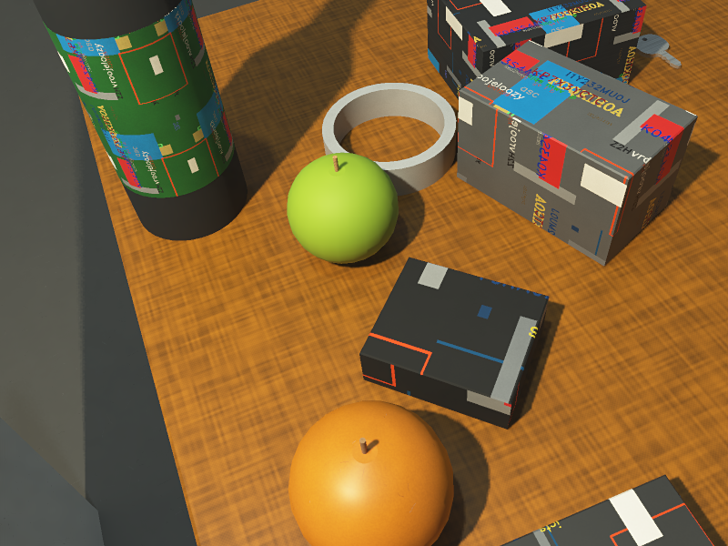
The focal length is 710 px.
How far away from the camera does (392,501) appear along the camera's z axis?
281 millimetres

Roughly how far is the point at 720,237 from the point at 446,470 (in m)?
0.24

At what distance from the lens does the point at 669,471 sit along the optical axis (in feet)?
1.12

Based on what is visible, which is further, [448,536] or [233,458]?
[233,458]

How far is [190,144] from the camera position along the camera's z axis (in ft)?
1.35

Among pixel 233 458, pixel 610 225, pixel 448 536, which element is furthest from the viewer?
pixel 610 225

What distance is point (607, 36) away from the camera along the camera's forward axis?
48.2 cm

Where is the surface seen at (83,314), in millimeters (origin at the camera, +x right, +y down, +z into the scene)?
(-576, 85, 1453)

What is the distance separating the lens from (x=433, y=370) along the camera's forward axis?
355 mm

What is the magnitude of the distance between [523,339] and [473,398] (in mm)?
40

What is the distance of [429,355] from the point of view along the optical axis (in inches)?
14.20

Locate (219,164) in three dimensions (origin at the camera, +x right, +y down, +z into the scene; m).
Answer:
(-0.089, -0.067, 0.437)

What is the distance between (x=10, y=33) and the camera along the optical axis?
216.4cm

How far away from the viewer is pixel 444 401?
0.37m

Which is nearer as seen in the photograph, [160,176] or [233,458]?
[233,458]

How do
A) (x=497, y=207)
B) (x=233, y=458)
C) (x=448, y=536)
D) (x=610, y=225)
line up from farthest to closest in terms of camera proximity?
(x=497, y=207)
(x=610, y=225)
(x=233, y=458)
(x=448, y=536)

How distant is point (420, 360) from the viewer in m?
0.36

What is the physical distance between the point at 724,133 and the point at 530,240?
168 mm

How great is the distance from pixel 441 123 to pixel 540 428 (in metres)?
0.23

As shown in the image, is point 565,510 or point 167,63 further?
point 167,63

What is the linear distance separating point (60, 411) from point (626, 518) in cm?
122.5

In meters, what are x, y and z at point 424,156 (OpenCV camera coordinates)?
(0.039, -0.076, 0.460)

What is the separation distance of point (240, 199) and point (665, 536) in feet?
1.04
